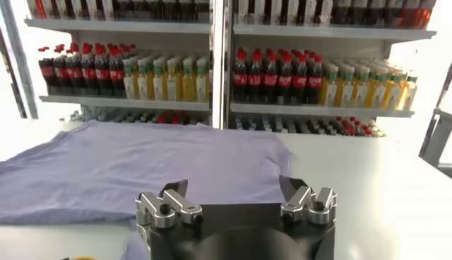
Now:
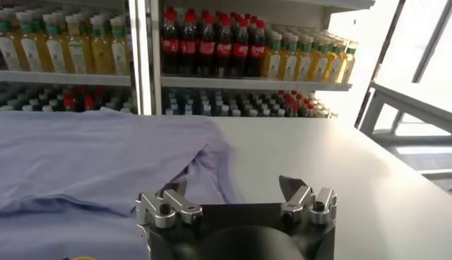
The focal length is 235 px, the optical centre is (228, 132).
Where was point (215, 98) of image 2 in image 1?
[275, 123]
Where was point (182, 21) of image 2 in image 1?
[250, 59]
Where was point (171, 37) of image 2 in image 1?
[241, 72]
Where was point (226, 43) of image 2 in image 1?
[287, 75]
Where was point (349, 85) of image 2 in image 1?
[412, 112]
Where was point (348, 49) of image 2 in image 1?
[409, 77]
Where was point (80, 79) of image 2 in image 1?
[171, 105]
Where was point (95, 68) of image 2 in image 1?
[183, 97]
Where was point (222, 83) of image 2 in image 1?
[283, 110]
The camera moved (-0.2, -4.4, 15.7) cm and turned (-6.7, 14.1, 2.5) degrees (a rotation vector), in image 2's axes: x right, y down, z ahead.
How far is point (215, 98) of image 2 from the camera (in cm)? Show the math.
In image 1: (275, 123)
Lens distortion: small
Without the rotation = (275, 123) rotated by (6.7, -14.1, -2.5) degrees = (216, 95)
Disparity in y = 95 - 98 = -3 px, too small to triangulate
Depth by eye ≈ 115.4 cm
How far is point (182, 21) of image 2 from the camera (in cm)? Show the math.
In image 1: (250, 59)
Lens distortion: small
Without the rotation = (250, 59) rotated by (6.7, -14.1, -2.5) degrees = (187, 27)
Disparity in y = 27 - 21 = 6 px, too small to triangulate
Depth by eye ≈ 91.6 cm
